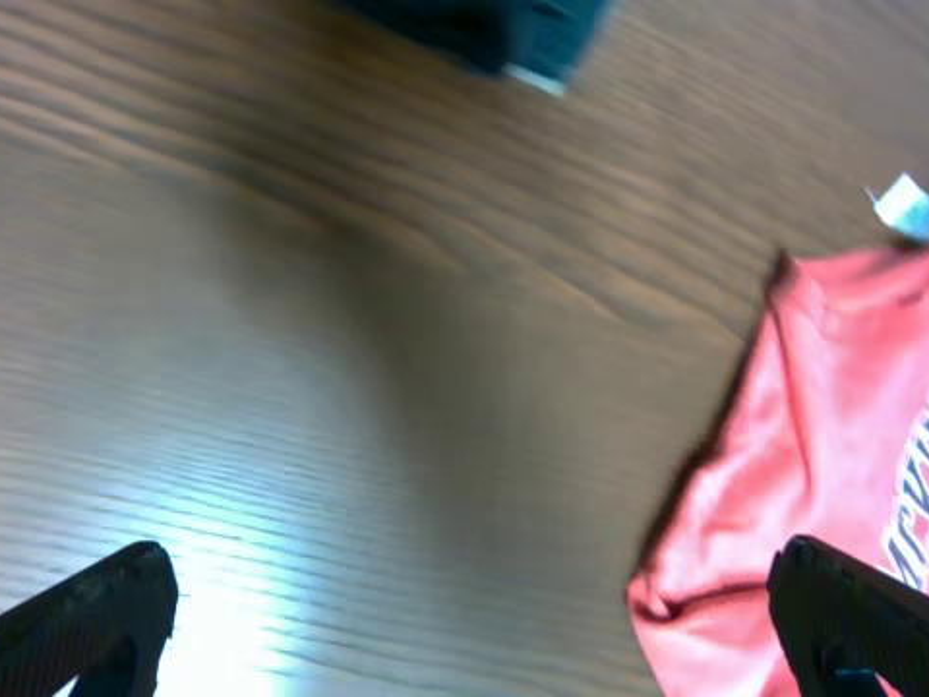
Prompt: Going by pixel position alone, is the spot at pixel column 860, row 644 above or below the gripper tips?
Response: Below.

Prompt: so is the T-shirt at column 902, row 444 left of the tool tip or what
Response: No.

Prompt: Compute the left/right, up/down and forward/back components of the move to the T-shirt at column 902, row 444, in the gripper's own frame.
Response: 23.8 cm right, then 12.8 cm down, then 21.8 cm forward.

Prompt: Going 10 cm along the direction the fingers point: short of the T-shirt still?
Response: Yes.

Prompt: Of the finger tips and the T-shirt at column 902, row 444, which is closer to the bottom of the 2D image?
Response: The finger tips.

